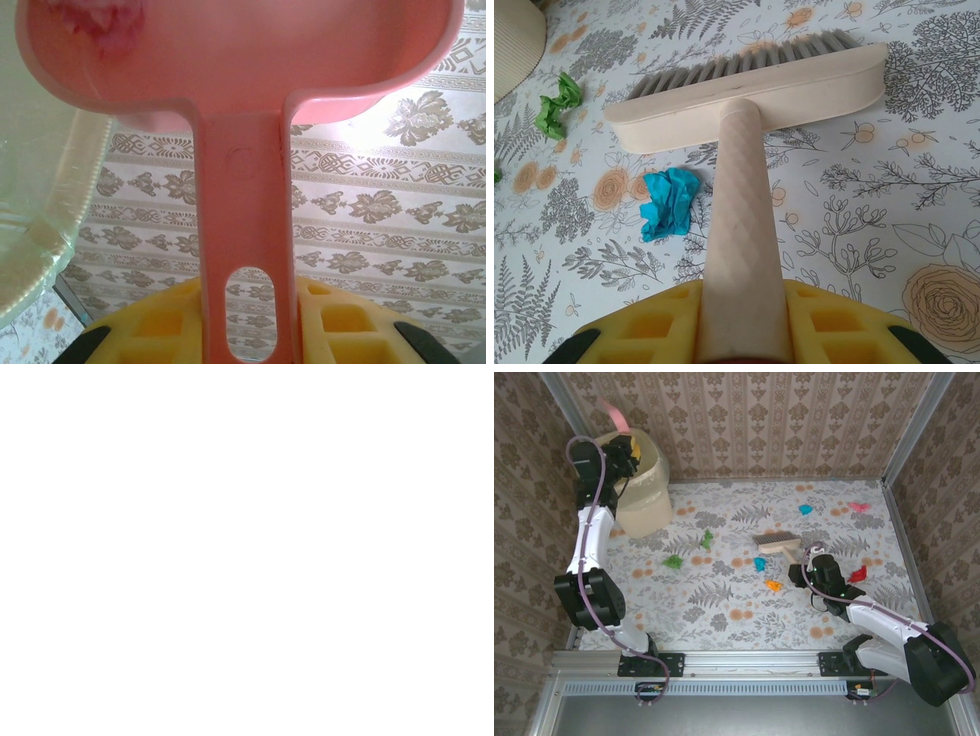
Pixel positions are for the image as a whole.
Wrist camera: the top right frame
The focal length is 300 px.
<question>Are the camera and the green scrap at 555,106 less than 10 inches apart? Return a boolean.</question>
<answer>false</answer>
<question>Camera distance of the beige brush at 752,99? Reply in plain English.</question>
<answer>The beige brush at 752,99 has a depth from the camera of 5.7 inches.</answer>
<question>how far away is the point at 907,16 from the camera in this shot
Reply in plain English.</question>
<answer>By my estimate, the point at 907,16 is 8.3 inches from the camera.</answer>
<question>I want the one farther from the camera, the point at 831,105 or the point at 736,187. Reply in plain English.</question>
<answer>Seen from the camera, of the point at 831,105 and the point at 736,187 the further one is the point at 831,105.</answer>
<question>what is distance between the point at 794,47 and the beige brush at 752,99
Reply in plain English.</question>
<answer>A string stretched from the point at 794,47 to the beige brush at 752,99 would measure 2.7 inches.</answer>
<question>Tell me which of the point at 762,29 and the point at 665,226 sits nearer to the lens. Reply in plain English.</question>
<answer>Of the point at 665,226 and the point at 762,29, the one nearer the lens is the point at 665,226.</answer>
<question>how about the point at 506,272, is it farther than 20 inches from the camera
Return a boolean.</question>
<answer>false</answer>
